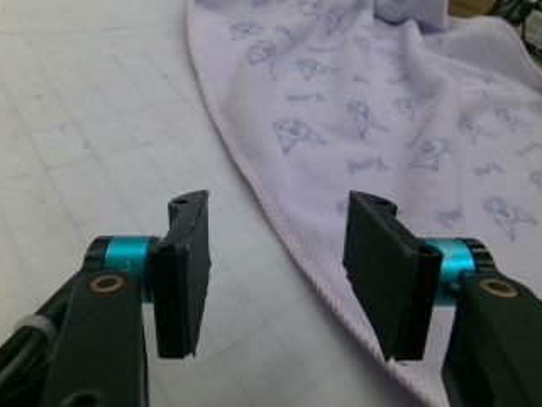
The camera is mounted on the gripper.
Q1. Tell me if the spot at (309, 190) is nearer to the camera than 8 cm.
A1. No

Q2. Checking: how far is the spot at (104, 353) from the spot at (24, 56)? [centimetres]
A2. They're about 19.3 cm apart.

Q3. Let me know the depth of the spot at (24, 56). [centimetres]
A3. That's 18.0 cm.

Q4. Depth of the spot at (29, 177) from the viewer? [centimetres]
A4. Close to 13.5 cm.

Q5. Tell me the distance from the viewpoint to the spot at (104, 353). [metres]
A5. Looks like 0.049 m.

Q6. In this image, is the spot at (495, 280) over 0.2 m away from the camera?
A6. No

